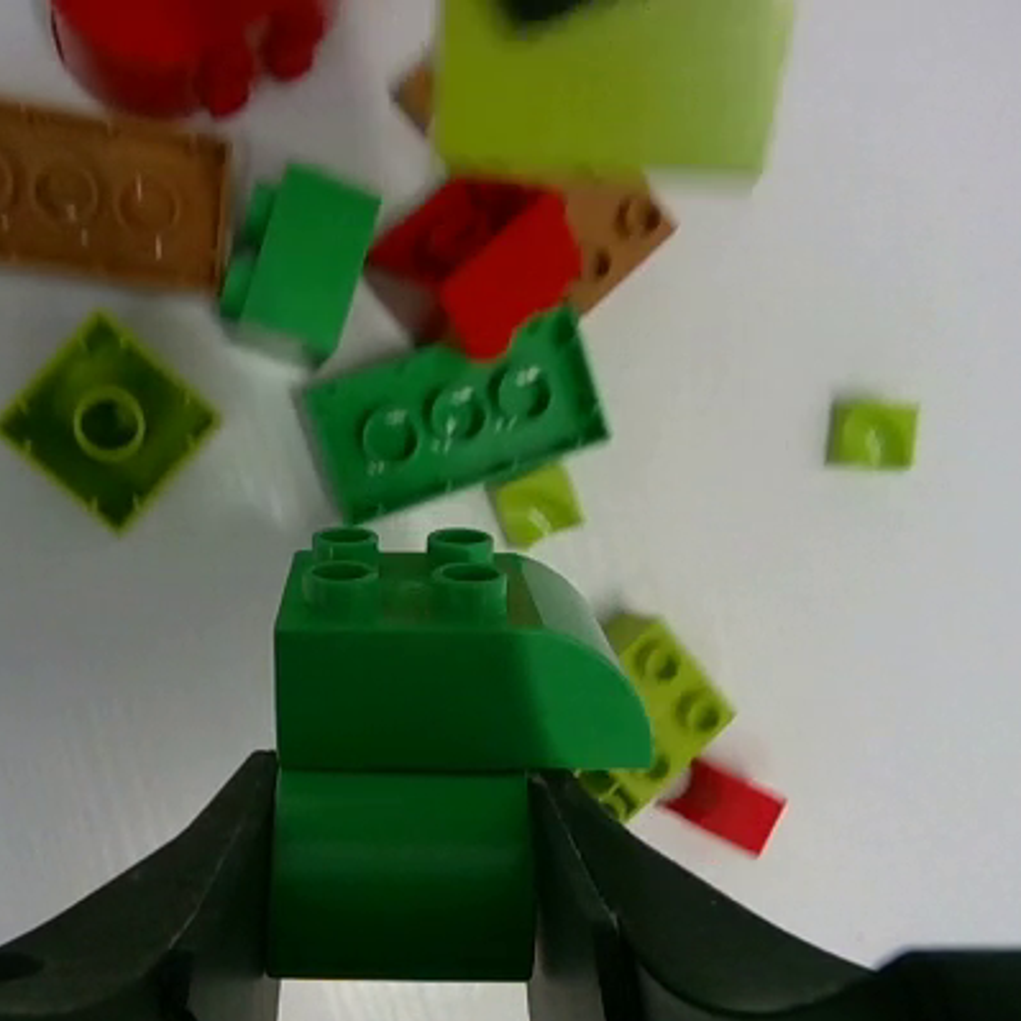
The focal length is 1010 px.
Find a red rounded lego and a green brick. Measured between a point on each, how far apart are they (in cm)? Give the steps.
Red rounded lego: at (157, 57), depth ≈ 18.0 cm
Green brick: at (106, 420), depth ≈ 19.6 cm
Gap in the image plane ≈ 6.4 cm
Depth gap = 19.6 − 18.0 = 1.6 cm
Distance = √(gap in the image plane² + depth gap²) = √(6.4² + 1.6²) = 6.6 cm
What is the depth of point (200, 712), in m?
0.223
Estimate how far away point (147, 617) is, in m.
0.218
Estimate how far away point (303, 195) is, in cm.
18.8
